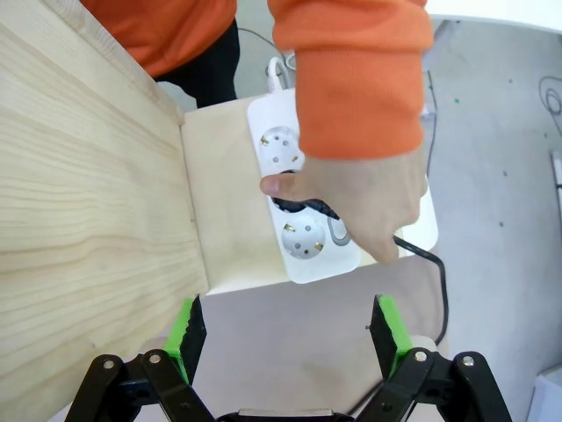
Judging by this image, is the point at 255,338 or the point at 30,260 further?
the point at 255,338

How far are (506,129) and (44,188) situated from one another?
5.850 feet

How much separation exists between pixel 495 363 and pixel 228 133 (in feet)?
5.438

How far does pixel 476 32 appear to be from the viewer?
4.383 ft

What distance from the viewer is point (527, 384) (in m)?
1.202

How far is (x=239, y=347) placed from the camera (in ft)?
1.204

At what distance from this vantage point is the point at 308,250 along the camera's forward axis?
27.8cm

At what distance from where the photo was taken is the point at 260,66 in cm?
136.3

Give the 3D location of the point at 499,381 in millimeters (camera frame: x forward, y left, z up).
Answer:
(1213, -1124, -847)

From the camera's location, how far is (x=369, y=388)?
14.18 inches

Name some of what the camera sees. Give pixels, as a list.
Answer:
- black plug (300, 206)
- cable (439, 262)

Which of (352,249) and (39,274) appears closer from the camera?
(39,274)

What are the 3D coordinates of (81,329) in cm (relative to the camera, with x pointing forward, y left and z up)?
(11.2, 8.6, -4.8)

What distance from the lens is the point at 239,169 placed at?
32.6 centimetres

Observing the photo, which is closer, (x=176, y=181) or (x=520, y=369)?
(x=176, y=181)

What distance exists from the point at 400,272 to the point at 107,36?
37.4cm

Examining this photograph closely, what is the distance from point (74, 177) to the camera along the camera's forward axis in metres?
0.129

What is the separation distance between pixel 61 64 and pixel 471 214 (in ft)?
4.995
